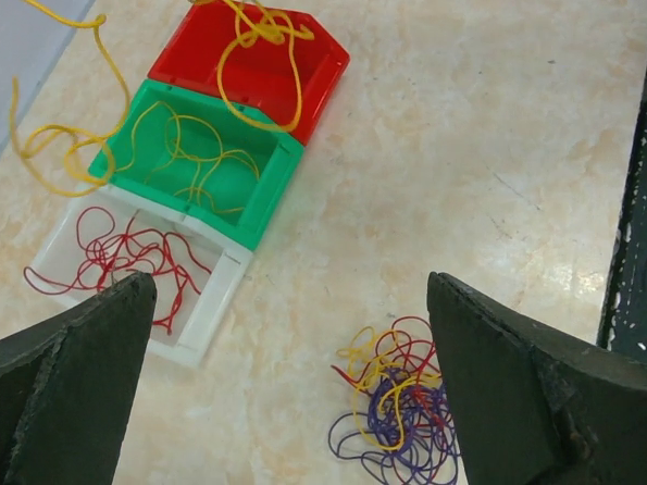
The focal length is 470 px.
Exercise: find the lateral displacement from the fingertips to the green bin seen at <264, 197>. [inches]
left: 1.0in
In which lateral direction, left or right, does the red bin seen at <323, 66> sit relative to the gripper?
right
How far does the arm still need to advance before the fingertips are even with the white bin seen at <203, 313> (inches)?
5.3in
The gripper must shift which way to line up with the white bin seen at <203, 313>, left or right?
left
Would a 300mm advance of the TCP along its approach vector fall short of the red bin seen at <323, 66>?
yes
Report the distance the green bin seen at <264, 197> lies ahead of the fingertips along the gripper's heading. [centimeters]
23.5cm
